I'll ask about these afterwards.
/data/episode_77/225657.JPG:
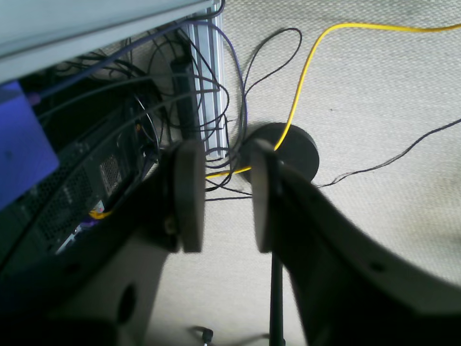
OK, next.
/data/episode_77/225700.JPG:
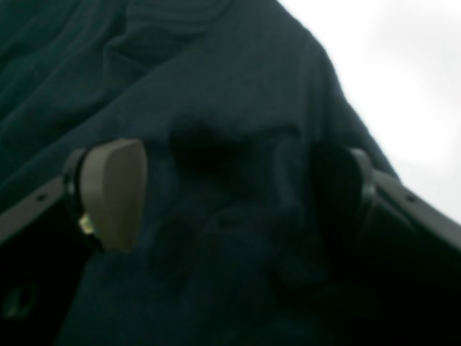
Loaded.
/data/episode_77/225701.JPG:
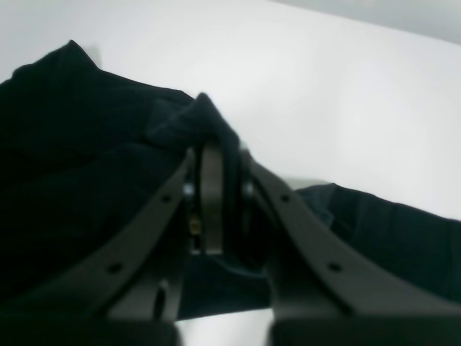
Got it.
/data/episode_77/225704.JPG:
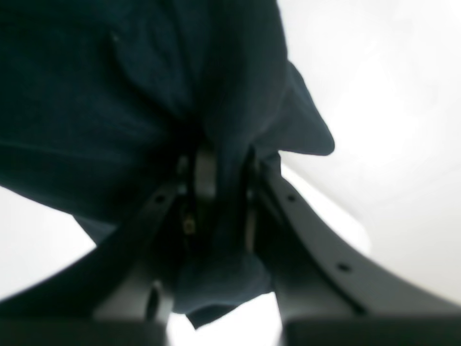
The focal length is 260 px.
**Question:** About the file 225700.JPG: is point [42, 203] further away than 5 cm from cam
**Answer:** Yes.

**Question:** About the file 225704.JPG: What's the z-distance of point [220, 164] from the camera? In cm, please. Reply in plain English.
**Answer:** Looks like 10.3 cm.

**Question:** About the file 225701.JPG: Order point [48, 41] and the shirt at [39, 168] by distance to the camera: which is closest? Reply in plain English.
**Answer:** The shirt at [39, 168] is the nearer one.

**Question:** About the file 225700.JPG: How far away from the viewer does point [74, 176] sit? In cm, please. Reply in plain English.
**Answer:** That's 6.8 cm.

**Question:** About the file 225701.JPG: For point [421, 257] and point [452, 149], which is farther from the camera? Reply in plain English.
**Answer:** Point [452, 149] is more distant.

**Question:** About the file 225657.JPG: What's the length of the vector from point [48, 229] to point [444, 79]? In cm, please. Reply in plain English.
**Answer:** My estimate is 81.1 cm.

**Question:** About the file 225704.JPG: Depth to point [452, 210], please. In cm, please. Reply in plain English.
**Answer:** That's 55.4 cm.

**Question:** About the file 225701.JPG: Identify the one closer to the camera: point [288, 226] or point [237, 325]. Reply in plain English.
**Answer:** Point [288, 226], I think.

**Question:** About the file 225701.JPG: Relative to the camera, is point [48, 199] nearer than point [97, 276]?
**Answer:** No.

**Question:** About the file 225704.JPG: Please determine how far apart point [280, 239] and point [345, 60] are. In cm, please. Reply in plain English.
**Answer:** Roughly 45.3 cm in a straight line.

